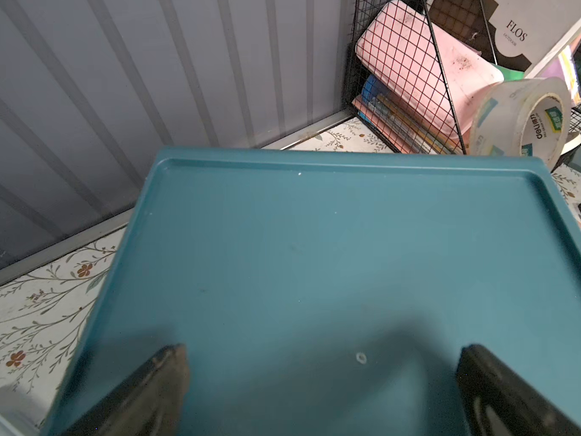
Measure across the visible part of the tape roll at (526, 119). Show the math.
Real size ≈ 11.1 cm
Edge pixels: (475, 109), (568, 127)
Size in the image = √((568 - 475)² + (127 - 109)²) = 95 px
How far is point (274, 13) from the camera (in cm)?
35.1
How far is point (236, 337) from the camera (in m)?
0.104
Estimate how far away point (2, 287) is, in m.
0.328
